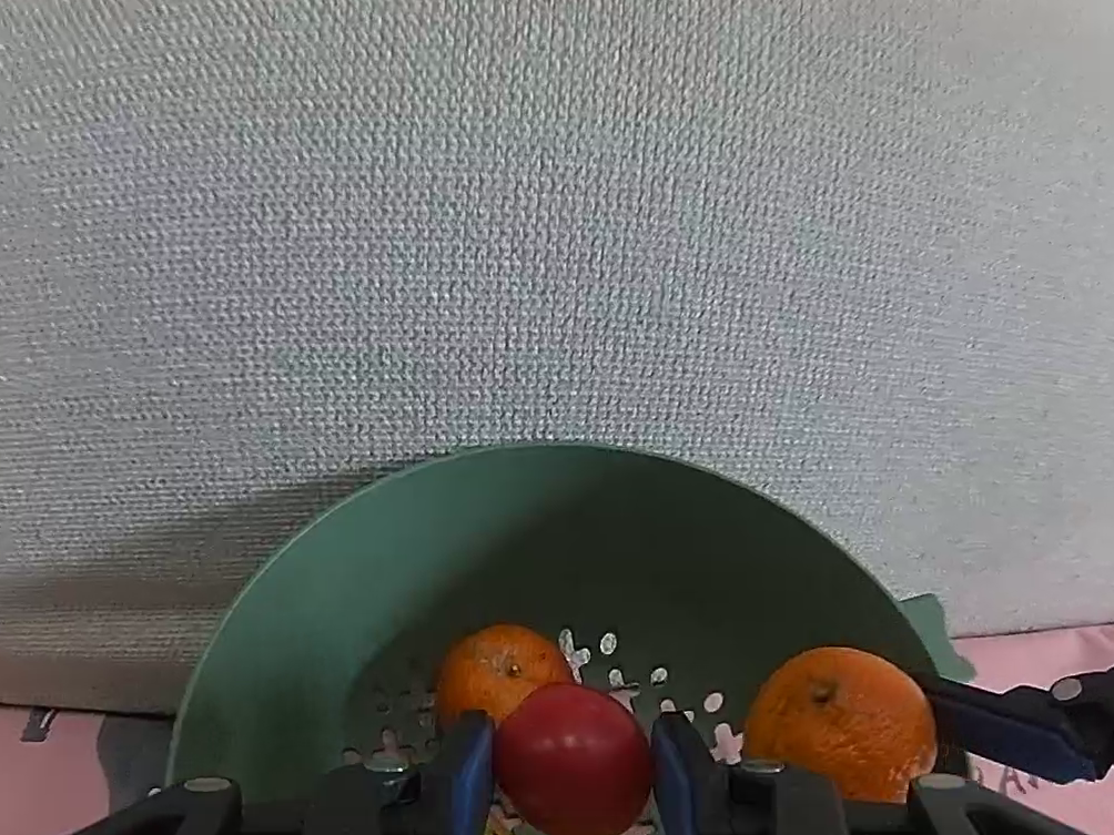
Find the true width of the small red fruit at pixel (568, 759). Roughly 28 millimetres.
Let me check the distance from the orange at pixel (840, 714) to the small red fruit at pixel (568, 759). About 66 millimetres.
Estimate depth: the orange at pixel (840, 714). Roughly 166 millimetres from the viewpoint.
